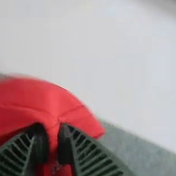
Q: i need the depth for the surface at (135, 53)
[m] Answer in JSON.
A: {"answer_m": 0.383}
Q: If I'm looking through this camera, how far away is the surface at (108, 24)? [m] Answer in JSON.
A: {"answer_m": 0.368}
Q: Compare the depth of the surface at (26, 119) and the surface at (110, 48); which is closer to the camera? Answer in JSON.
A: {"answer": "surface at (26, 119)"}
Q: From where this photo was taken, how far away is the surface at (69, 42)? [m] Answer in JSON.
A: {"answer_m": 0.388}
